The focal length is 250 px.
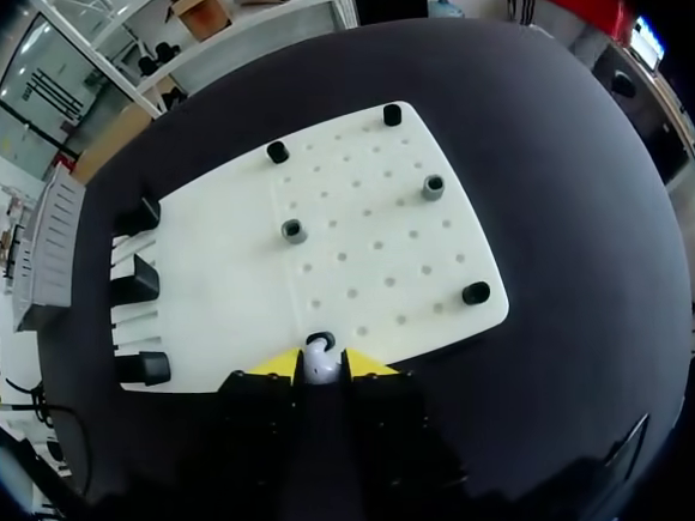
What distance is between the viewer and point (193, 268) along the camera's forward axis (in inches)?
5.83

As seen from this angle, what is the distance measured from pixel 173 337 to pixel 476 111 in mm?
278

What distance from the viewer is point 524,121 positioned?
14.6 cm

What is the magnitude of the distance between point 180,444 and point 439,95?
1.117 feet

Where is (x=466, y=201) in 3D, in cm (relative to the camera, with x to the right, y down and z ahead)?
(6.9, -3.4, 13.3)

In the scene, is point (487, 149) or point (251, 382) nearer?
point (251, 382)

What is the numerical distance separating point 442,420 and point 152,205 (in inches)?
9.62

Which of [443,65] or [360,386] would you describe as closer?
[360,386]

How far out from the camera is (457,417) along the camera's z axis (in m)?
0.109

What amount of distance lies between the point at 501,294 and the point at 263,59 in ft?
1.074

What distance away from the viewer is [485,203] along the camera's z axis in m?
0.136

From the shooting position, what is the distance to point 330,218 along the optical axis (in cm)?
14.2

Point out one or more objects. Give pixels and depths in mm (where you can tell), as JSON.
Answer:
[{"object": "white perforated board", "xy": [356, 256], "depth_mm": 134}, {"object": "earbud", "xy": [319, 361]}]

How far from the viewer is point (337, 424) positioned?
0.117m

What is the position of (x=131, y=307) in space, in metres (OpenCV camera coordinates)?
(-0.178, 0.040, 0.151)

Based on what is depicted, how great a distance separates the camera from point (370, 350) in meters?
0.121

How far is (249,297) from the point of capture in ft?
0.450
